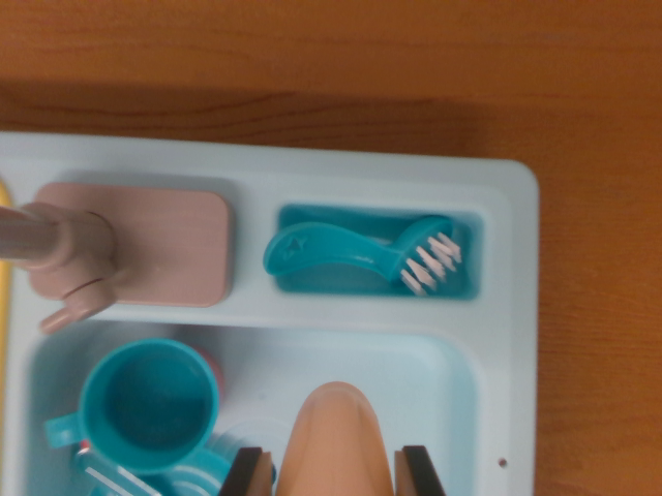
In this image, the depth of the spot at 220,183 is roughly 283 mm.
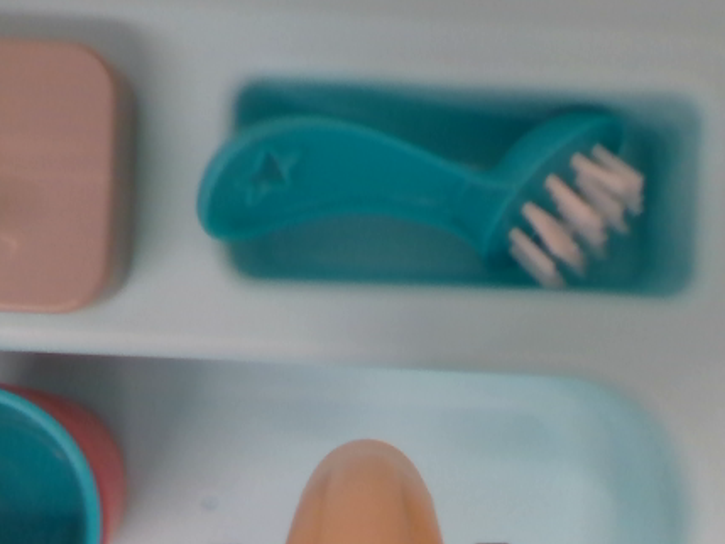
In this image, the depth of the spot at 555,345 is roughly 203 mm.
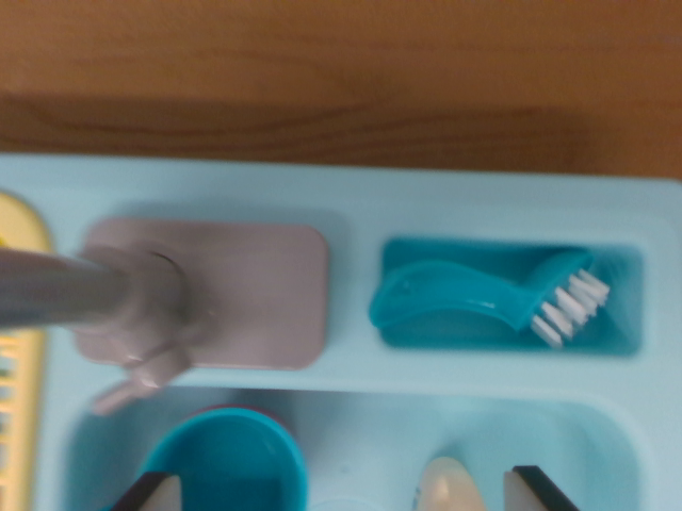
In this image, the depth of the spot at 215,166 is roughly 236 mm.
